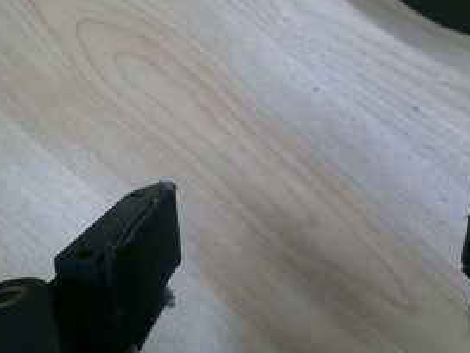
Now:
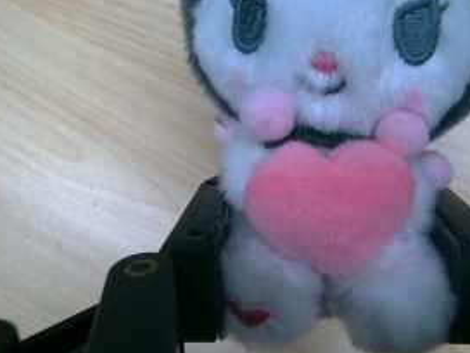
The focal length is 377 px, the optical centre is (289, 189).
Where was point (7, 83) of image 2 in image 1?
[247, 123]
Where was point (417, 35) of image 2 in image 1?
out of view
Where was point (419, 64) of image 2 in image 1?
out of view
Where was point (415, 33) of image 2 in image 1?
out of view
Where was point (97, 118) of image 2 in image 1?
[340, 184]
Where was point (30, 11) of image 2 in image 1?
[290, 53]
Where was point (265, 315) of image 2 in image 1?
moved
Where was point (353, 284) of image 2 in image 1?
out of view
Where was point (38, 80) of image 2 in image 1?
[282, 127]
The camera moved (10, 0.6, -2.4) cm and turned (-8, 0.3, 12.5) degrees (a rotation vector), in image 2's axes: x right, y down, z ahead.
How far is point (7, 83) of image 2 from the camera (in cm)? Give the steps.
In image 1: (247, 123)
Lens distortion: small
With the camera's turn undone = (247, 123) rotated by (8, -0.3, -12.5) degrees = (224, 79)
Shift in x = 224 - 7 = 217 px
Pixels from centre = 224 - 289 = -65 px
Depth = (focal length * move right - pixels from centre * move ahead) / shift = (377 * 10 - (-65) * (-2.4)) / 217 = (3770 - 156) / 217 = 3614 / 217 = 16.7 cm
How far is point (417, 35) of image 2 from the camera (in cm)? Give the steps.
In image 1: out of view, so can't triangulate
Estimated depth ≈ 5.9 cm
